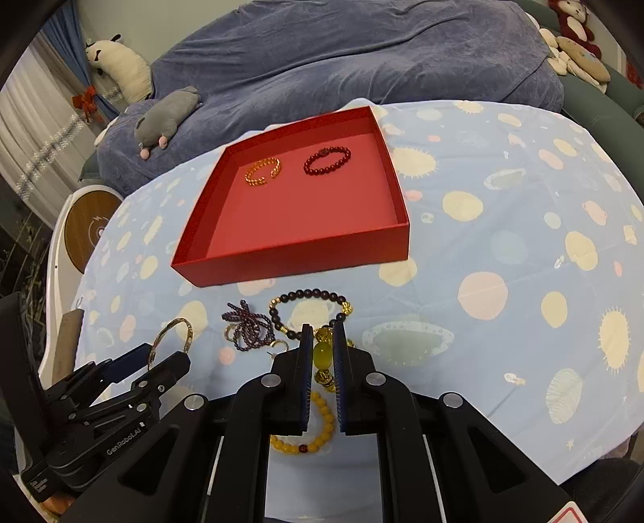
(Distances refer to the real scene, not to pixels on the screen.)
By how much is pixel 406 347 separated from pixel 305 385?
0.424ft

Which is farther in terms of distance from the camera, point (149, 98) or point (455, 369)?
point (149, 98)

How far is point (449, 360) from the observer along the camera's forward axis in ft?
0.55

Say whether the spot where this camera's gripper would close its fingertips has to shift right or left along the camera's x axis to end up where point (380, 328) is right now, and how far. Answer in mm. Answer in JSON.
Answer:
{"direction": "right", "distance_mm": 45}

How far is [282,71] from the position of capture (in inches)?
35.63

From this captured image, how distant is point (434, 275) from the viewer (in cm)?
20.5

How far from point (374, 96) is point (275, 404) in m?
0.91

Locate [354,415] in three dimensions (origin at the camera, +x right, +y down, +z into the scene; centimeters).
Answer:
(0.9, 4.2, 6.3)

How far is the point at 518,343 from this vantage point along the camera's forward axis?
0.497 ft

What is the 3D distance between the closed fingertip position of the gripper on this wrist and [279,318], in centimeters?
10.5

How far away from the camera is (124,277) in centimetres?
35.2

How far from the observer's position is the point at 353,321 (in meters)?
0.21

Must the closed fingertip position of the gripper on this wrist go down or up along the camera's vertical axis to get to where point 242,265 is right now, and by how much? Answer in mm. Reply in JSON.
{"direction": "up", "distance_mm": 41}

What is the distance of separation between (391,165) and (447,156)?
125mm

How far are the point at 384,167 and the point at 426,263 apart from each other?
0.467ft

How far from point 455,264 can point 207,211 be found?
305 mm

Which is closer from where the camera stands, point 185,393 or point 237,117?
point 185,393

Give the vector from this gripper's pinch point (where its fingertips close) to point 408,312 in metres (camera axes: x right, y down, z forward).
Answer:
(0.069, -0.002, 0.067)

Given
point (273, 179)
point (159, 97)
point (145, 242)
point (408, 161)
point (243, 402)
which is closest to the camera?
point (243, 402)

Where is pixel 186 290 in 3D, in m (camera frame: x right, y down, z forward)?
(-0.172, 0.025, 0.281)

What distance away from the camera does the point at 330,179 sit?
0.31 m

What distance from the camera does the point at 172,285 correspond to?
0.968 feet

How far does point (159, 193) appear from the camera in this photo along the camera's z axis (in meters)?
0.47

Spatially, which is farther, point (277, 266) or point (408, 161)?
point (408, 161)

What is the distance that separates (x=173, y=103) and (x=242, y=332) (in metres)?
1.26

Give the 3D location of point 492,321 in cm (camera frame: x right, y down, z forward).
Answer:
(13.9, 4.2, 16.9)

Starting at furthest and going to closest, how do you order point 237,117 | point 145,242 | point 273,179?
1. point 237,117
2. point 145,242
3. point 273,179
